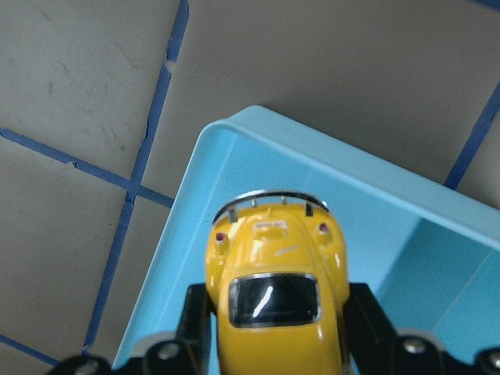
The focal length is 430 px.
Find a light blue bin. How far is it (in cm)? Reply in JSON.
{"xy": [450, 268], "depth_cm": 34.3}
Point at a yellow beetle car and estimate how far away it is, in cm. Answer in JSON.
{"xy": [277, 280], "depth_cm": 13.1}
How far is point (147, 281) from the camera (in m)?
0.278
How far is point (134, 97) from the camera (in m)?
0.351
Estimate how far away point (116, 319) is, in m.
0.428
